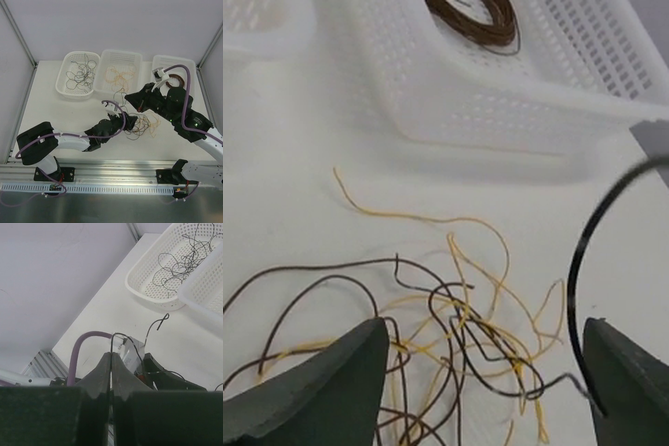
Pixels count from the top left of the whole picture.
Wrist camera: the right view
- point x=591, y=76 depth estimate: 51.9 centimeters
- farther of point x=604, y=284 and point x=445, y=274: Point x=604, y=284
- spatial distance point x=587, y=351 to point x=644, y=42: 42.6 centimeters
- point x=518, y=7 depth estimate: 58.6 centimeters
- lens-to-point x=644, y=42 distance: 48.6 centimeters
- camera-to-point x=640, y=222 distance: 51.4 centimeters
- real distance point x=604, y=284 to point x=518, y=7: 32.0 centimeters
